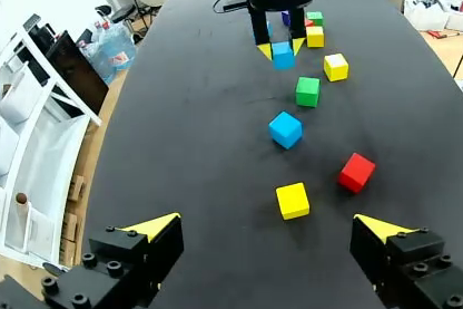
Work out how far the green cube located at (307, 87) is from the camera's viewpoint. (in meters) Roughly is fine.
0.33
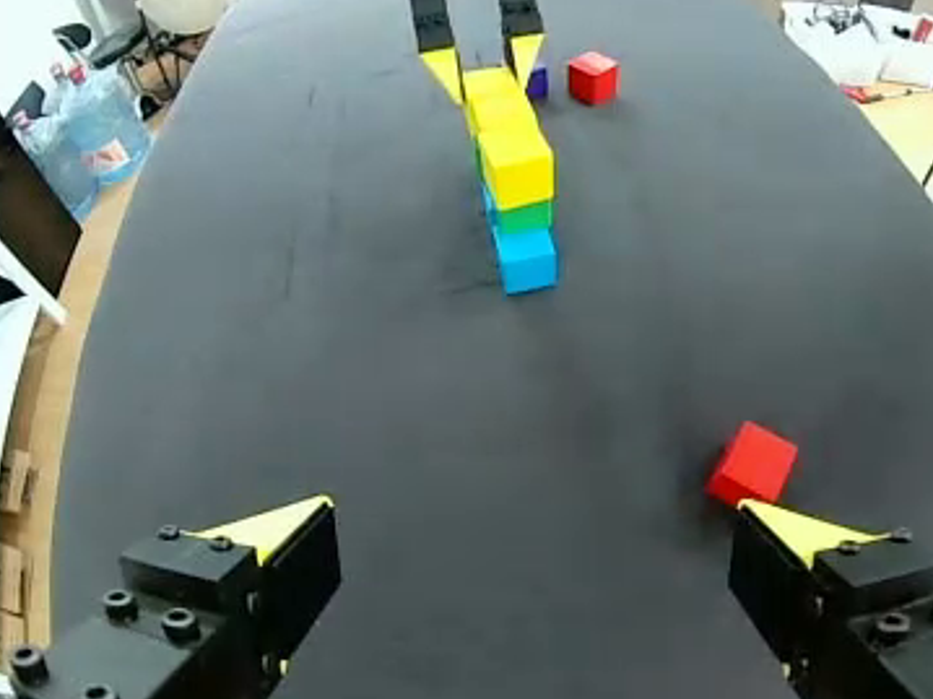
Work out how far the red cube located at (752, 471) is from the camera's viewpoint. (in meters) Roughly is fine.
0.23
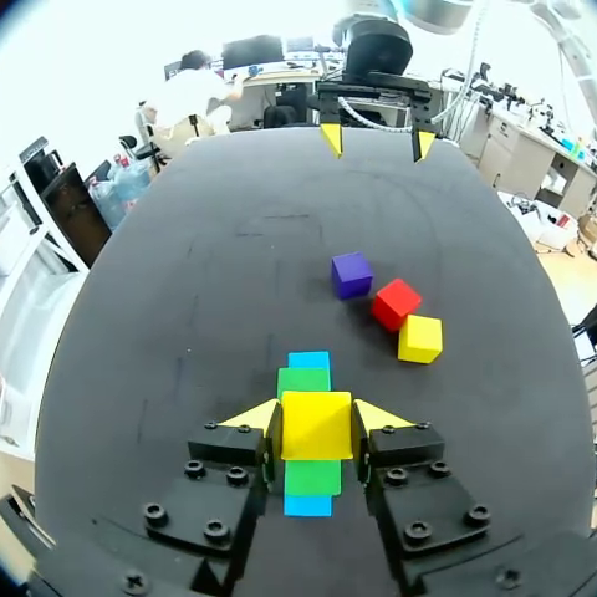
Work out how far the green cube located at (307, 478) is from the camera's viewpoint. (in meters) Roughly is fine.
0.12
